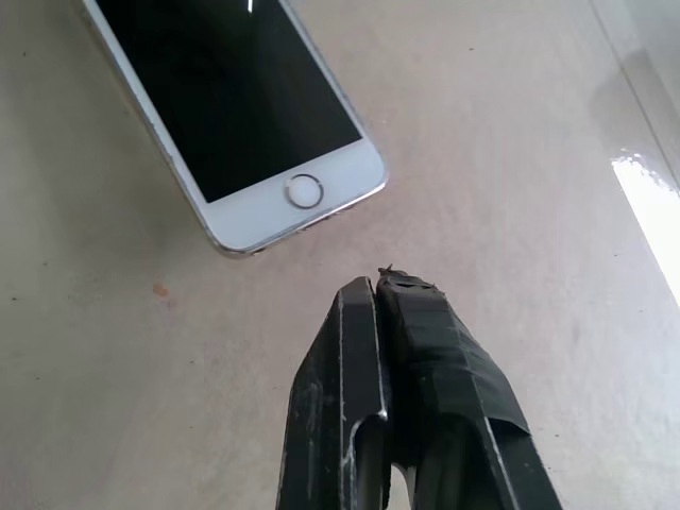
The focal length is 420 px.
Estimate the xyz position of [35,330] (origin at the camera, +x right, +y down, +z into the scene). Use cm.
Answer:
(-7.1, 1.8, 9.9)

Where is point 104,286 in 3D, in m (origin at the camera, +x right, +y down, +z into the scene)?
(-0.058, 0.008, 0.106)

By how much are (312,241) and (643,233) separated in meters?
0.149

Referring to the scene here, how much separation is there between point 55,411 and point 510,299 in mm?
136

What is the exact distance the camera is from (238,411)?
0.109 m

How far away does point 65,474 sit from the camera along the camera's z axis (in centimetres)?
9.4

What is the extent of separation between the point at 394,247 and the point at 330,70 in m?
0.061

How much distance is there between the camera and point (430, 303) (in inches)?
2.93

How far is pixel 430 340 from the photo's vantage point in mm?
67

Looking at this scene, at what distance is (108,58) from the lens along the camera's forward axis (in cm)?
11.4

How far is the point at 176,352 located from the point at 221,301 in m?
0.017

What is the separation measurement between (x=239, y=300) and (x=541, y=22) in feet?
0.607

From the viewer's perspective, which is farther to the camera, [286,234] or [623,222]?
[623,222]

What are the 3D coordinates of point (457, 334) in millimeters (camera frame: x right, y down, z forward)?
(20, 13, 68)

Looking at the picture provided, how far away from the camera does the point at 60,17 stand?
0.115m

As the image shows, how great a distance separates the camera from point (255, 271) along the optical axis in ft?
0.382

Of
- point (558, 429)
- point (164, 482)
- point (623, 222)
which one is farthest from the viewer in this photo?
point (623, 222)

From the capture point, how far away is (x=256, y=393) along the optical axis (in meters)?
0.111

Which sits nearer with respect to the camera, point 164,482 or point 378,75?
point 164,482

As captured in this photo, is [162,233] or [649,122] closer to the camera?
[162,233]

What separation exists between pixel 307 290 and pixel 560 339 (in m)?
0.092

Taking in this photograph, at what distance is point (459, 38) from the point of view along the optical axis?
6.59 inches

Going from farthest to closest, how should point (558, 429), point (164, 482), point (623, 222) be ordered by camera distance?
point (623, 222)
point (558, 429)
point (164, 482)
